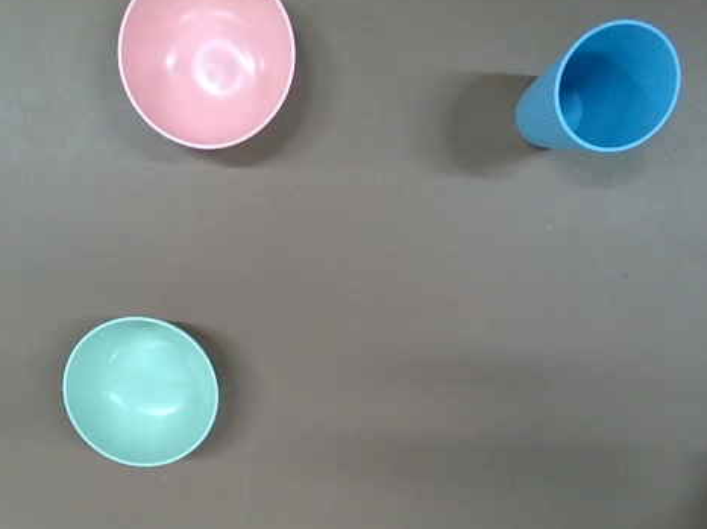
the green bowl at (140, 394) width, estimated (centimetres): 13.8
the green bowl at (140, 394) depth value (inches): 21.9
